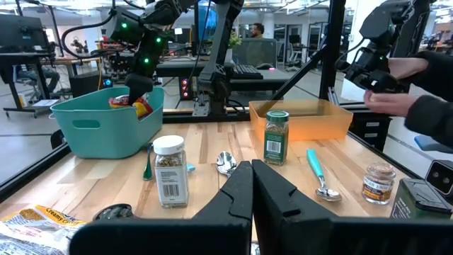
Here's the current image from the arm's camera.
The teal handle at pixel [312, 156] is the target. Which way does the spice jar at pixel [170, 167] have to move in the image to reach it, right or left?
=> Right
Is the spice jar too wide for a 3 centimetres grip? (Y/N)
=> Y
